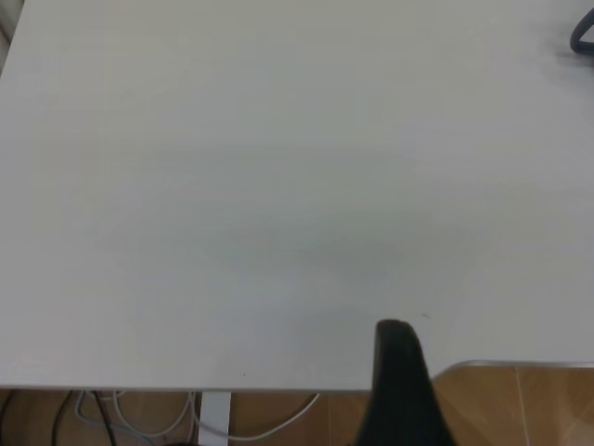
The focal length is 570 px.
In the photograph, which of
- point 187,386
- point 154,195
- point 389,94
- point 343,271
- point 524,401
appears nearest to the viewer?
point 187,386

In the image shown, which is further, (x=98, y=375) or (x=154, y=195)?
(x=154, y=195)

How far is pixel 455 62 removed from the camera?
584mm

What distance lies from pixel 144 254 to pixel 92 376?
0.357ft

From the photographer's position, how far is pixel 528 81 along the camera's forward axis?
572 millimetres

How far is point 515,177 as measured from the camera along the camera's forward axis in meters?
0.53

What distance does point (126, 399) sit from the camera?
1.27 metres

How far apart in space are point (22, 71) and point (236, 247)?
0.994ft

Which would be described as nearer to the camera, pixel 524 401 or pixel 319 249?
pixel 319 249

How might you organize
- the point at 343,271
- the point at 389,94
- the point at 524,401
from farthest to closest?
the point at 524,401, the point at 389,94, the point at 343,271

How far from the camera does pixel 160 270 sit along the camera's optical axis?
49.2 cm

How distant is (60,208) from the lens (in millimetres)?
519

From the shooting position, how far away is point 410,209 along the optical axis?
513 mm

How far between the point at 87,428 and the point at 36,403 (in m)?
0.13

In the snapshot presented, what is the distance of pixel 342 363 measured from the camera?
0.45 metres

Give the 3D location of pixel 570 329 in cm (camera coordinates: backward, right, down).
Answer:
(-46.5, 21.6, 8.1)

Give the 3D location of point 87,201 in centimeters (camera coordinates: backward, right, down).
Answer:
(-52.2, -19.7, -2.6)

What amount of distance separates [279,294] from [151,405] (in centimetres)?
91.0

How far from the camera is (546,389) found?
4.217 feet

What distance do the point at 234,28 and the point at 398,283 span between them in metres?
0.33

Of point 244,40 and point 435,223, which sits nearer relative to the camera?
point 435,223

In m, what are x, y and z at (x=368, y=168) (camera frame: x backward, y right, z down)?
(-0.533, 0.061, -0.057)

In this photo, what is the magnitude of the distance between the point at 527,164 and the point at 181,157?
324 mm
